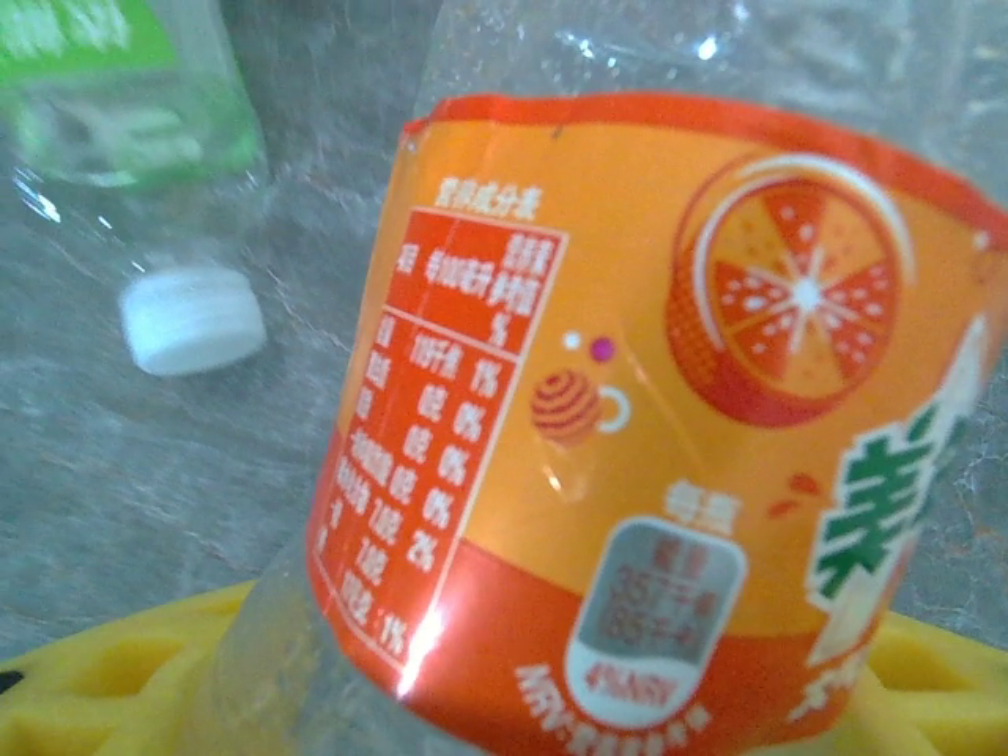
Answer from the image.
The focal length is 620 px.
What's the actual width across the white cap?
a) 7.1 centimetres
b) 3.3 centimetres
b

which is deeper the orange bottle or the white cap
a) the white cap
b) the orange bottle
a

